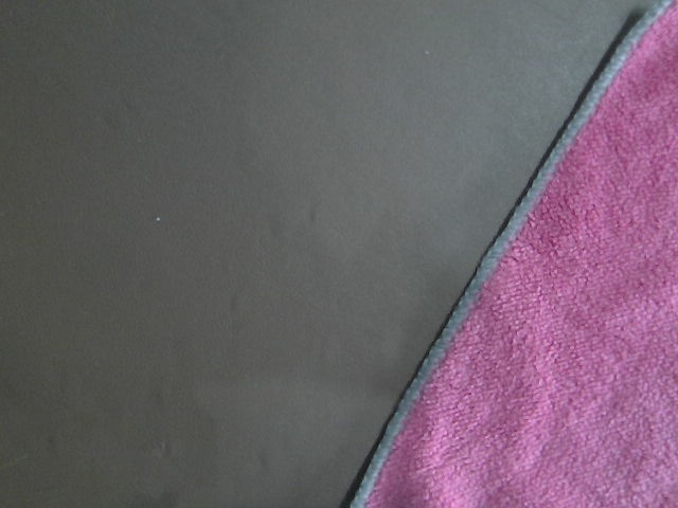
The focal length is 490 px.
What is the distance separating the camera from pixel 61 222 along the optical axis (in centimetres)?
15.9

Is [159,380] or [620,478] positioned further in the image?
[620,478]

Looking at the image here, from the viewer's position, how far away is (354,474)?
0.575 ft

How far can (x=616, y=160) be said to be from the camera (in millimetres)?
188

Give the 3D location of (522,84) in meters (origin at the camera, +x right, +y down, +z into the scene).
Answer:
(0.068, -0.064, 0.182)

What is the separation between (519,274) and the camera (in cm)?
18.3

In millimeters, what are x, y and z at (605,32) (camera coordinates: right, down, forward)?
(101, -86, 187)

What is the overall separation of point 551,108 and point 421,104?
50 mm

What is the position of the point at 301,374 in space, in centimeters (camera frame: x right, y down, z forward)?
(-1.3, 4.1, 17.2)

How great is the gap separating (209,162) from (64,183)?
0.047m

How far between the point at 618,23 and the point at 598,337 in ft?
0.395

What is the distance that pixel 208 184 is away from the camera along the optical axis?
166 mm

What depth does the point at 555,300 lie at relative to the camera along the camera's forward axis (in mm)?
185

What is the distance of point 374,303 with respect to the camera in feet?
0.575

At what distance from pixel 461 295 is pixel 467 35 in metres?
0.095

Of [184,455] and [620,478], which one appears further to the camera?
[620,478]

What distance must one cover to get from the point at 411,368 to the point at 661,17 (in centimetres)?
16.6

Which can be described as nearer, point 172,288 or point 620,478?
point 172,288

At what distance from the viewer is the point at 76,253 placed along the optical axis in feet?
0.526

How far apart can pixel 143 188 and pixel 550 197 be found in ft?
0.477

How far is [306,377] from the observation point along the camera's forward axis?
17.2 cm
